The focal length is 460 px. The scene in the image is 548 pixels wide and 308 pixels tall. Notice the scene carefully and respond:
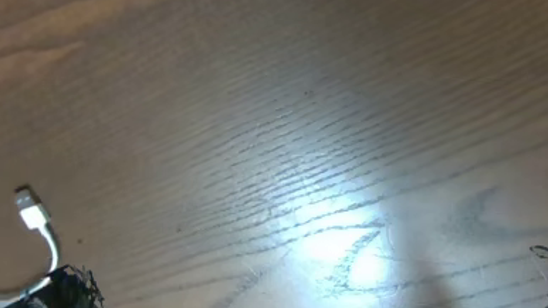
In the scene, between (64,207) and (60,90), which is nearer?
(60,90)

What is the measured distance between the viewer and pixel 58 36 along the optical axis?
27.5 cm

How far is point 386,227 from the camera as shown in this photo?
0.294 m

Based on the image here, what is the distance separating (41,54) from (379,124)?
204 millimetres

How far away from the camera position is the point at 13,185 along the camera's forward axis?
1.039ft

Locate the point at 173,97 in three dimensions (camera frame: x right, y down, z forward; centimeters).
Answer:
(-5.9, -3.4, 28.0)

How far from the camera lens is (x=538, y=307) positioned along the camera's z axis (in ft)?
0.991

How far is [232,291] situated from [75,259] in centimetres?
11.1

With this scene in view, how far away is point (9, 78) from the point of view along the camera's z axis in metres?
0.289

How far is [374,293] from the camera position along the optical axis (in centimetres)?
31.4

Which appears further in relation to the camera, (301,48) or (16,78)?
(16,78)

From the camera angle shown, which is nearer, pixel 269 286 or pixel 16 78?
pixel 16 78

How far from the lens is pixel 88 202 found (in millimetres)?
314

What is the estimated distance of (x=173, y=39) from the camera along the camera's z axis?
26.7cm

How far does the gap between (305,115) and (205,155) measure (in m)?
0.068

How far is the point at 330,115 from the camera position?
27.2 cm

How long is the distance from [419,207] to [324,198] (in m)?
0.061

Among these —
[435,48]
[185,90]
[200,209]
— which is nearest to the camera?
[435,48]

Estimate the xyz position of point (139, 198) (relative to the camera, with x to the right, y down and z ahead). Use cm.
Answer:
(-8.6, 2.9, 30.8)

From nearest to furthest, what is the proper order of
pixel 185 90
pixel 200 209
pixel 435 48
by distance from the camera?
pixel 435 48 < pixel 185 90 < pixel 200 209

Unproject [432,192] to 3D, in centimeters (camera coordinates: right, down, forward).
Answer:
(9.9, 2.4, 28.2)

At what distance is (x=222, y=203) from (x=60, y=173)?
0.106 m

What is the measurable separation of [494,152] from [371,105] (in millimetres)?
80
